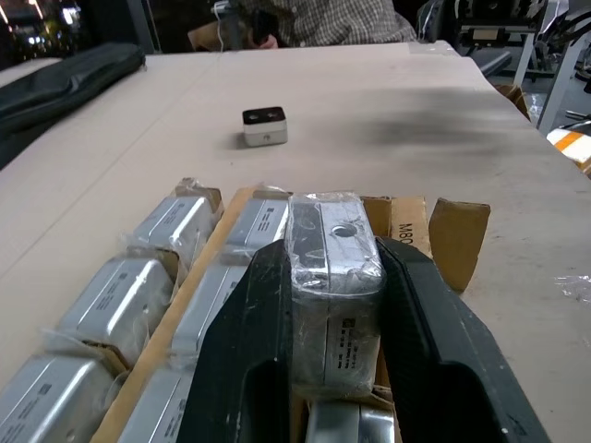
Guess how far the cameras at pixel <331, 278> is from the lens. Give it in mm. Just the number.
80
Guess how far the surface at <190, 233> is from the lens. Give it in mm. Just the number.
175
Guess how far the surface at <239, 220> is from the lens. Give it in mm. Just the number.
170
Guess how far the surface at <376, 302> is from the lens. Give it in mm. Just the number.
80
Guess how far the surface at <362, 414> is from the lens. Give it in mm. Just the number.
94
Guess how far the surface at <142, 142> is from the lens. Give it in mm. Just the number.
375
